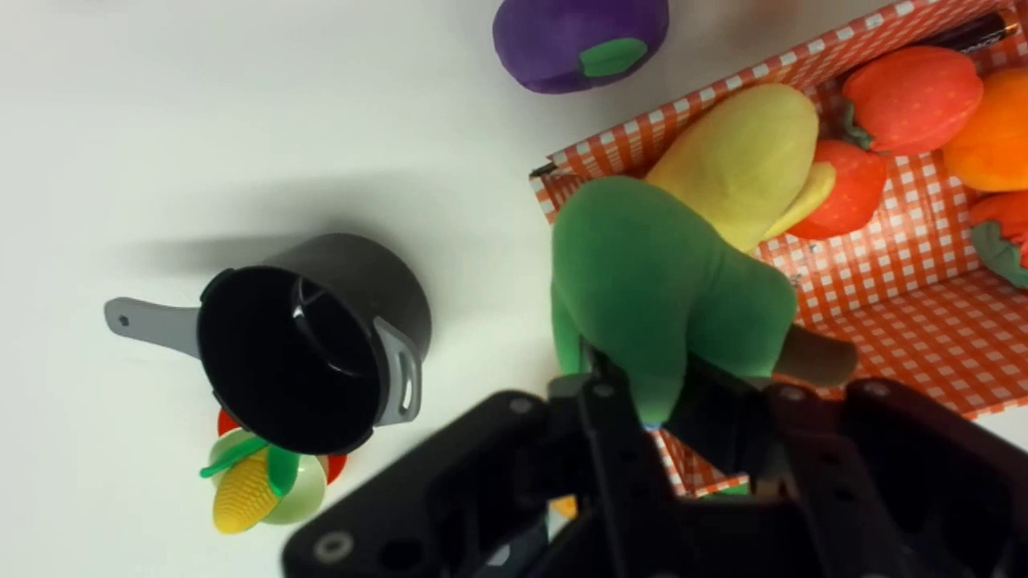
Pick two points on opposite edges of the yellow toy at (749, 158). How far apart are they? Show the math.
Actual size ≈ 5.2 cm
Opposite edges: (699, 118), (798, 196)
Size in the image = √((798 − 699)² + (196 − 118)²) = 126 px
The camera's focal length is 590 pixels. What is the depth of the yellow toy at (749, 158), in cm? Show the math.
Distance from the camera = focal length × actual size / size in the image = 590 × 5.2 / 126 = 24.3 cm
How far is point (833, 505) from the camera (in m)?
0.085
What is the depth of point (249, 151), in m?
0.372
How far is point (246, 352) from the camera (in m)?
0.356
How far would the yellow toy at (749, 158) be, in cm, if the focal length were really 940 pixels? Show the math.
Distance from the camera = focal length × actual size / size in the image = 940 × 5.2 / 126 = 38.8 cm
